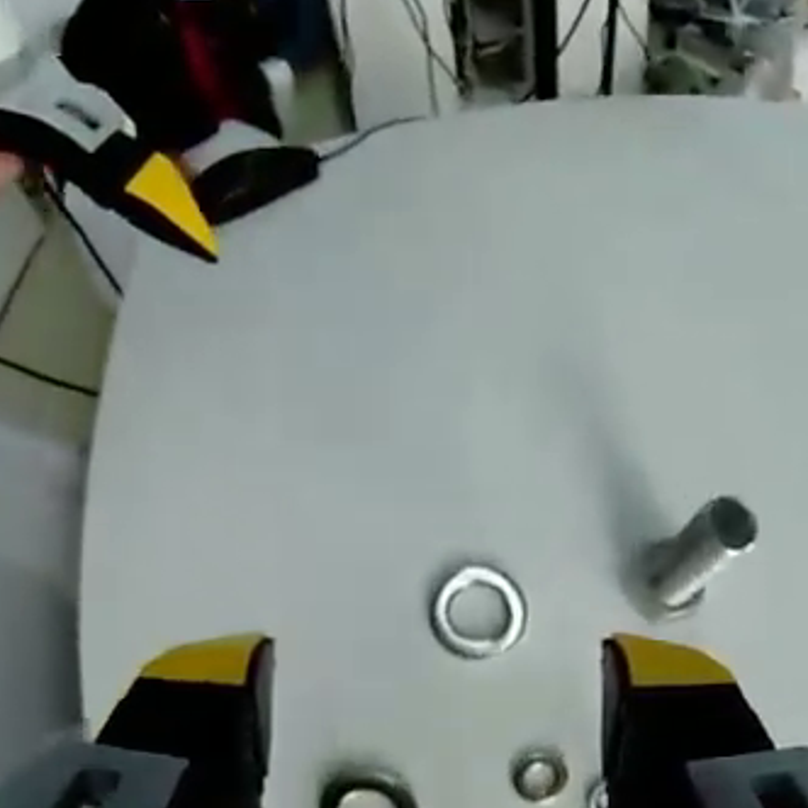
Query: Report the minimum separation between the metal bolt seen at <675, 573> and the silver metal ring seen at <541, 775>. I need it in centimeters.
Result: 6
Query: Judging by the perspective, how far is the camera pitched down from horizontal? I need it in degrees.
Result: 55
